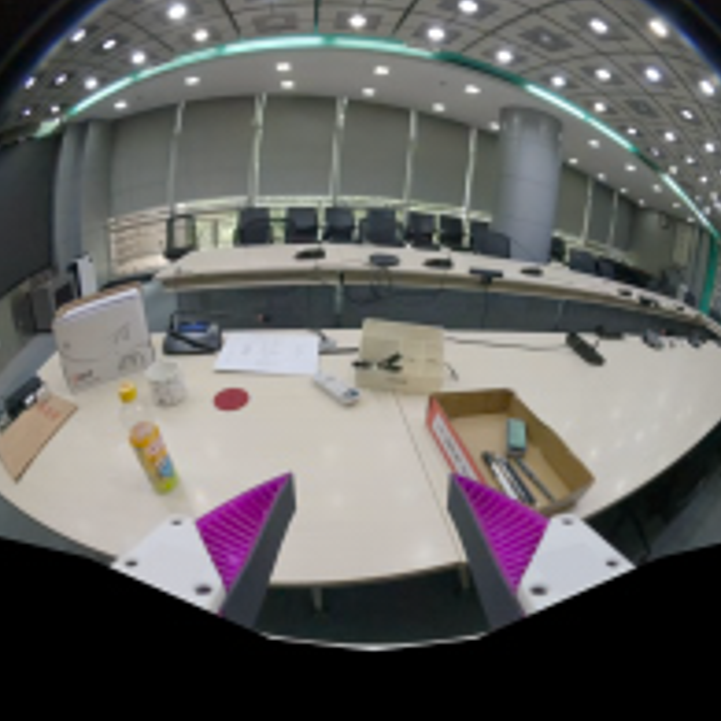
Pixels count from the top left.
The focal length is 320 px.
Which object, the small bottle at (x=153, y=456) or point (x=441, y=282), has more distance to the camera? Of the pair the small bottle at (x=153, y=456) and point (x=441, y=282), the one farther out is point (x=441, y=282).
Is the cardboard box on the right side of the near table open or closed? The cardboard box is open at the top.
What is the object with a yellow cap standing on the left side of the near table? A bottle of yellow drink
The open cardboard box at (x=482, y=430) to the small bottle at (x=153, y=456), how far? The open cardboard box at (x=482, y=430) and the small bottle at (x=153, y=456) are 0.664 m apart.
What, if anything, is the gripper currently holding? The gripper is not holding anything.
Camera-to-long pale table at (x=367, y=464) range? The scene depth at the long pale table at (x=367, y=464) is 0.591 m.
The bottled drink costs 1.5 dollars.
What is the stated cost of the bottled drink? The stated cost of the bottled drink is 1.5 dollars.
